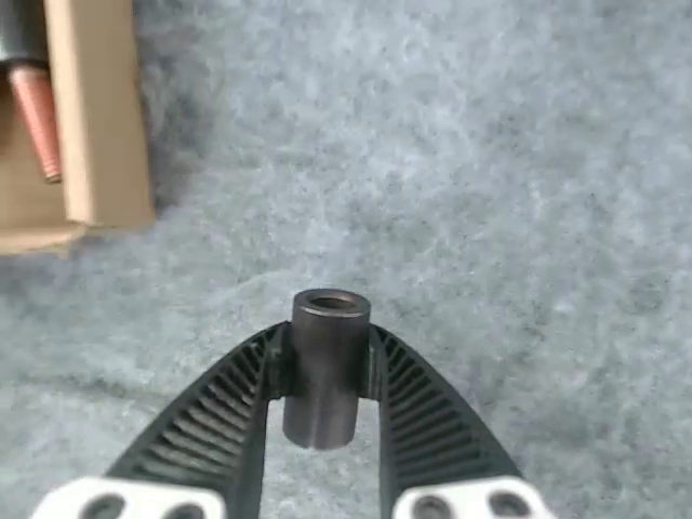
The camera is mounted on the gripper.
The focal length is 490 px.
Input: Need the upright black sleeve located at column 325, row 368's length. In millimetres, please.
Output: 40
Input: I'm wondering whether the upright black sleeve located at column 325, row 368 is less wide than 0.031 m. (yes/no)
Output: Yes.
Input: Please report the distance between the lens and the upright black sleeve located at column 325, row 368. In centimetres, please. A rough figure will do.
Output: 12
